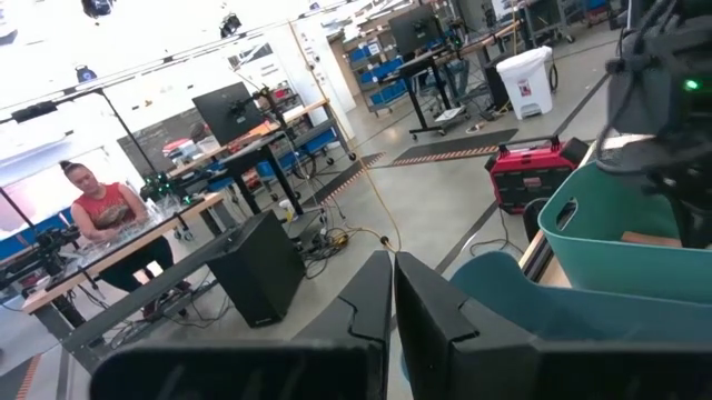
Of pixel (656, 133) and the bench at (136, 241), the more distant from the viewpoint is the bench at (136, 241).
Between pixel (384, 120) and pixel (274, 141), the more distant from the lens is pixel (384, 120).
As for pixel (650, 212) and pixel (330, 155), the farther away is pixel (330, 155).
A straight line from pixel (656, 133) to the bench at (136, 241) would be 8.2 ft long.
